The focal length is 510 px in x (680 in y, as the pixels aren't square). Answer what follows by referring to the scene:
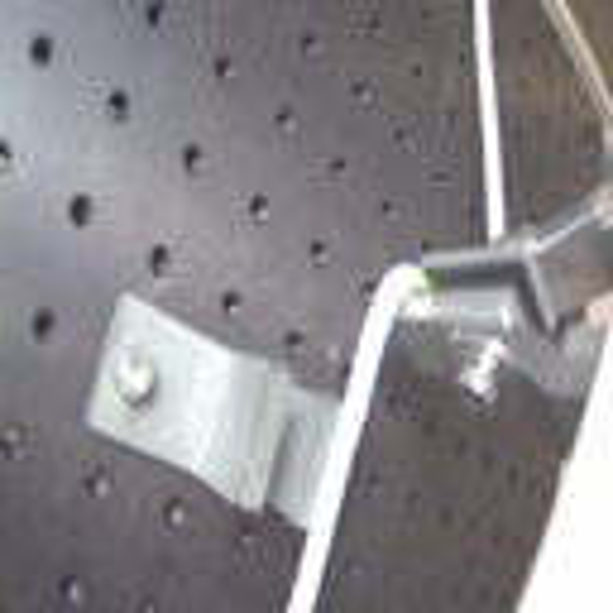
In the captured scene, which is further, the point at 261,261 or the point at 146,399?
the point at 261,261

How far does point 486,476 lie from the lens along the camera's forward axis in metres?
0.223

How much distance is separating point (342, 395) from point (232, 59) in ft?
0.294

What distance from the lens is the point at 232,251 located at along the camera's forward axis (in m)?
0.145

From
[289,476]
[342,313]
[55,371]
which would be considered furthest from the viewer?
[342,313]

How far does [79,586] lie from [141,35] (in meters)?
0.116

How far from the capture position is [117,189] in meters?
0.125

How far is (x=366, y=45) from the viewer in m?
0.175

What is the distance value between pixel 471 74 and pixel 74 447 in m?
0.197

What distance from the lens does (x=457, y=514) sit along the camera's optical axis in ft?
0.689

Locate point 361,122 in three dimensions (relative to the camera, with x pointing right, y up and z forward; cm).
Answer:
(1.8, 5.0, 17.4)

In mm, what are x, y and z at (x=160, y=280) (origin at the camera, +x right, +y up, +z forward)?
(-41, 6, 133)

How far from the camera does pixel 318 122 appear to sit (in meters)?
0.163

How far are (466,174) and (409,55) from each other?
4.8 centimetres

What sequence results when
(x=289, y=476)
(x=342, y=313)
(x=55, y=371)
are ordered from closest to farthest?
(x=55, y=371) → (x=289, y=476) → (x=342, y=313)

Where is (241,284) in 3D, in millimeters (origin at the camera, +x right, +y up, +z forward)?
(-20, 6, 147)

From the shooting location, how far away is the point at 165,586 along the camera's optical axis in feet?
0.434

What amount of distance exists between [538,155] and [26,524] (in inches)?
10.38

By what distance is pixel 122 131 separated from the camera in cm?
12.5

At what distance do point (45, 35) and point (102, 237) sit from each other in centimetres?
4.4

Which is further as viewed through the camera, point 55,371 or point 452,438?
point 452,438

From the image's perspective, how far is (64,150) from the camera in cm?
11.6

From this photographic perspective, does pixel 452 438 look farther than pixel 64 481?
Yes
